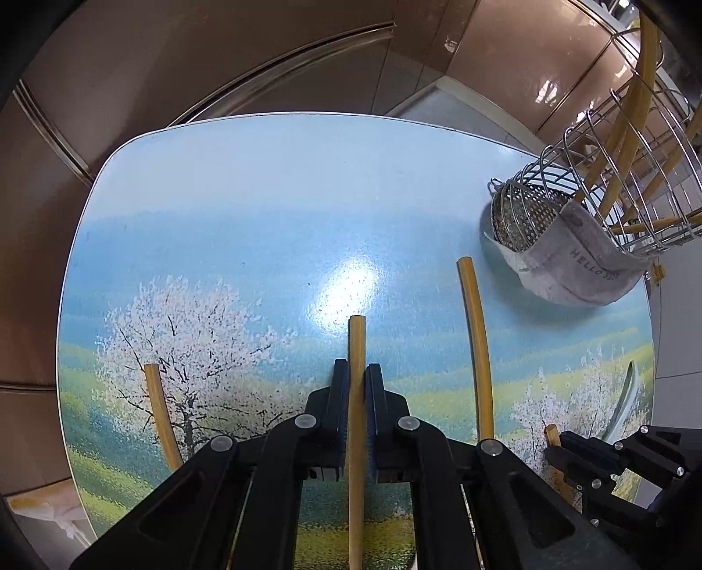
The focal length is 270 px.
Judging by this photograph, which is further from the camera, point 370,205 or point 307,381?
point 370,205

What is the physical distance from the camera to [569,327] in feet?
0.521

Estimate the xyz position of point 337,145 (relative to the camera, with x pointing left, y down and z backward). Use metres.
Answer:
(0.013, -0.105, -0.165)

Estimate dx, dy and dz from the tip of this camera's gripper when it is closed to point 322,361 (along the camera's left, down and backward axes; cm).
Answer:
(1.7, -0.2, -0.5)

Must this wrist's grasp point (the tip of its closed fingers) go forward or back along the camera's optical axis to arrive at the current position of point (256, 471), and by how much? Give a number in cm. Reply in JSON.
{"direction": "back", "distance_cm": 7.4}

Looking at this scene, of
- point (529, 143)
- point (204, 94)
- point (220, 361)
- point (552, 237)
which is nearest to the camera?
point (552, 237)

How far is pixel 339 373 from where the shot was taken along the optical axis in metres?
0.113

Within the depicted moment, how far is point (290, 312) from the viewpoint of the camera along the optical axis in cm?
14.1

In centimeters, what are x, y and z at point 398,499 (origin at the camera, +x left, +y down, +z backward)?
(-2.4, 11.5, -12.2)

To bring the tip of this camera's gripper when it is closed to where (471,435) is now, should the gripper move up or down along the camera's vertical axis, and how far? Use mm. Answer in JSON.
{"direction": "down", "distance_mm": 46}

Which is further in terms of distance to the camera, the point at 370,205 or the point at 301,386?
the point at 370,205

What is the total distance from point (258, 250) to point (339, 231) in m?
0.049

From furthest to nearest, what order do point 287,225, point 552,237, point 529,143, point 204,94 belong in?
point 529,143, point 204,94, point 287,225, point 552,237

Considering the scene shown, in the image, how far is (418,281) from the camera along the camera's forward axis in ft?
0.505

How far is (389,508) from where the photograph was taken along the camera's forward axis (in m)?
0.120

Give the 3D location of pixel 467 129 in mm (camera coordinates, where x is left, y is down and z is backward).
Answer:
(-421, -641, -816)

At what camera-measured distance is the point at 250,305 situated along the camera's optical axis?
138mm

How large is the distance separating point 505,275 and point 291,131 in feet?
0.588

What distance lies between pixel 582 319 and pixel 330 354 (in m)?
0.197

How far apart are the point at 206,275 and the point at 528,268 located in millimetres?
182

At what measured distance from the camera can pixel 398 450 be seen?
0.234 feet

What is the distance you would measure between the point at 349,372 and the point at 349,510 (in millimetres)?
84

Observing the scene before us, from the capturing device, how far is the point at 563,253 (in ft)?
0.324

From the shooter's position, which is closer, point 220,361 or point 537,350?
point 220,361

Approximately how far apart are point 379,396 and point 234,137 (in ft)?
0.623

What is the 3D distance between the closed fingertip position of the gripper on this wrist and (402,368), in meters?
0.027

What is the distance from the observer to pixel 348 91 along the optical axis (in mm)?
411
